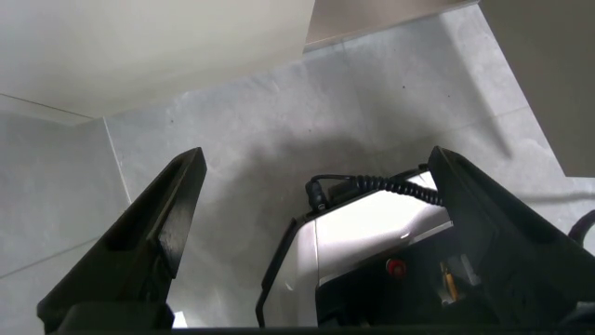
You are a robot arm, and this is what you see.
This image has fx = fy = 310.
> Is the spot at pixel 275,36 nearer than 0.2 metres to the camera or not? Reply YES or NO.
NO.
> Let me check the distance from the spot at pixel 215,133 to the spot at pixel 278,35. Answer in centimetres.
29.3 centimetres.
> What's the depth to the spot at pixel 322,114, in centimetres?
67.6 centimetres.
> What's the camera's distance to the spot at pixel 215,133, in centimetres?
65.2 centimetres.
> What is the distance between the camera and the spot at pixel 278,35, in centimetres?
42.4 centimetres.
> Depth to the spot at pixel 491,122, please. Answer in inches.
28.0 inches.
